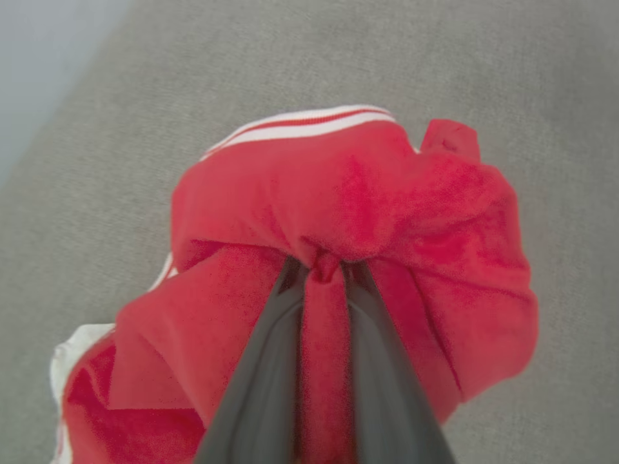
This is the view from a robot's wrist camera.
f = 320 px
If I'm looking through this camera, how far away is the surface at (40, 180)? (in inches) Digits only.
10.1
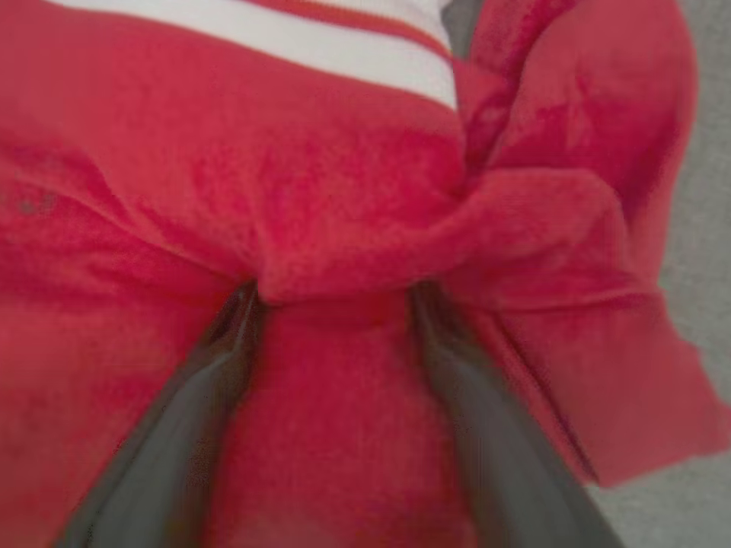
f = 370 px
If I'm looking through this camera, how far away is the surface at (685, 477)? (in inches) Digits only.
4.5
